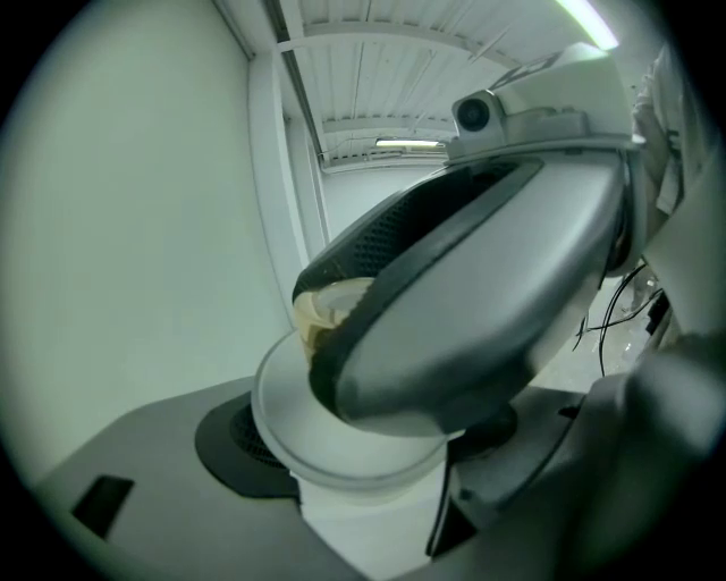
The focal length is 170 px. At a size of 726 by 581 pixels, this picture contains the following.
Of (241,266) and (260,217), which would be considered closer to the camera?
(241,266)

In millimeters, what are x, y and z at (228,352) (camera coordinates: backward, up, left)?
(-466, -215, 449)

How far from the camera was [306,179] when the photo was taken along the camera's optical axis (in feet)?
5.745

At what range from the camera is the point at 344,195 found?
13.269 ft

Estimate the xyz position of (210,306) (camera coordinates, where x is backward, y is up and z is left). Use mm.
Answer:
(-426, -58, 473)

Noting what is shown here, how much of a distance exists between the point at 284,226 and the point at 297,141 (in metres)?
1.497

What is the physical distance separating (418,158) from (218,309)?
484.2 cm

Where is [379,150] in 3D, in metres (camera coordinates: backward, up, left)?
(-3.441, 3.308, -0.392)

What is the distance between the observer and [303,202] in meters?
1.830

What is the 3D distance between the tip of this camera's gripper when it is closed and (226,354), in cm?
59.1

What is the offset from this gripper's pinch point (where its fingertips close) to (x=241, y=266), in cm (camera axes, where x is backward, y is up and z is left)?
(-53.5, 14.9, 53.5)

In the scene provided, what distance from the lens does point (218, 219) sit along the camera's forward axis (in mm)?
499

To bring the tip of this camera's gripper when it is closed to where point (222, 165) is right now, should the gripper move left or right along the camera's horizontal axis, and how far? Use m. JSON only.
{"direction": "left", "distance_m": 0.596}

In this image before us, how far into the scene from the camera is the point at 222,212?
1.731 feet

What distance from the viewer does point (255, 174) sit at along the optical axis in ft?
2.638

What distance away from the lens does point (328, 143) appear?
9.043 ft

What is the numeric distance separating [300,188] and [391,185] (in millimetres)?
3130

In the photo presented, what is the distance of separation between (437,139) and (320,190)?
2893 millimetres

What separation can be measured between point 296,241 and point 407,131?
307.7 centimetres

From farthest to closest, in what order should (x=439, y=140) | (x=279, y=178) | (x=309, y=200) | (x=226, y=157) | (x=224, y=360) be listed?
(x=439, y=140) → (x=309, y=200) → (x=279, y=178) → (x=226, y=157) → (x=224, y=360)

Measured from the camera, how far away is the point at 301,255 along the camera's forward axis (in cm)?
106.8

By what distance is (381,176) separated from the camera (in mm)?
3951

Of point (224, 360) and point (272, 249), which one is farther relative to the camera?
point (272, 249)

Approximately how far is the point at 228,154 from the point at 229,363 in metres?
0.873

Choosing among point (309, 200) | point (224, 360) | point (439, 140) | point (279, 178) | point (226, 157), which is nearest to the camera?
point (224, 360)

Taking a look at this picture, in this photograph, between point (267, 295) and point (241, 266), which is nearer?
point (241, 266)

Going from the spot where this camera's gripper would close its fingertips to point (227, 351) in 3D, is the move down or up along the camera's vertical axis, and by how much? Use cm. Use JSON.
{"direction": "down", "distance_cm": 15.6}
